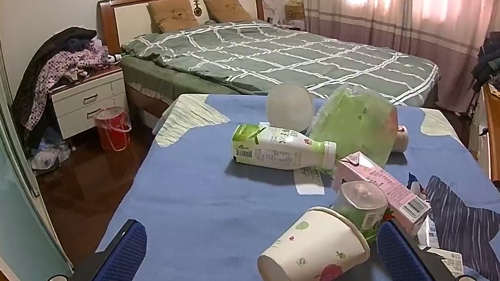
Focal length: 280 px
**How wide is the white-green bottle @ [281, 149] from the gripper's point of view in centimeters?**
6.0 cm

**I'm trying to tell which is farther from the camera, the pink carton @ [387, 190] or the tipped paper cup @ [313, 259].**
the pink carton

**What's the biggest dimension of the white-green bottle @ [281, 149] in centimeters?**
15.3 cm

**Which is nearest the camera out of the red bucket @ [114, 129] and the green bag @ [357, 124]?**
the green bag

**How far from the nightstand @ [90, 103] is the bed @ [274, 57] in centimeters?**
135.2 cm

